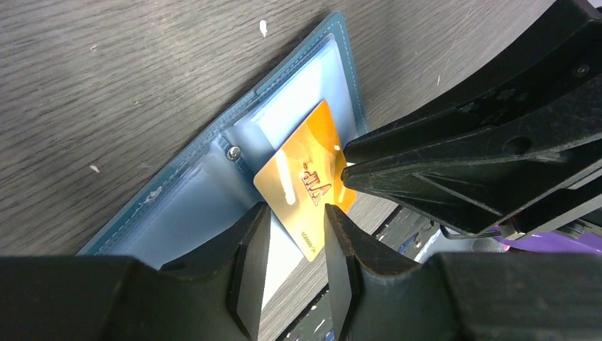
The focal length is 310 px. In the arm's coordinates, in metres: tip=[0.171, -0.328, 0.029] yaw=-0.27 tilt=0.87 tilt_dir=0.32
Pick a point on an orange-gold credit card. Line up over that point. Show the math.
Orange-gold credit card: pixel (297, 181)
Where the gripper would land: (288, 206)
Gap right in the picture ≈ 0.005 m
Gap up in the picture ≈ 0.011 m
Picture right, in the arm's axes = (cos(yaw), sin(yaw)) = (cos(-0.27), sin(-0.27)) = (0.964, -0.267)
Picture up, in the arm's axes = (-sin(yaw), cos(yaw)) = (0.267, 0.964)
Move = gap right * picture right + gap up * picture up = 0.005 * (0.964, -0.267) + 0.011 * (0.267, 0.964) = (0.008, 0.009) m
Target = tip + move = (0.171, -0.328) + (0.008, 0.009) = (0.179, -0.319) m
Length of the move = sqrt(0.008^2 + 0.009^2) = 0.012 m
Already lined up (within 0.02 m)? 0.012 < 0.02, so yes
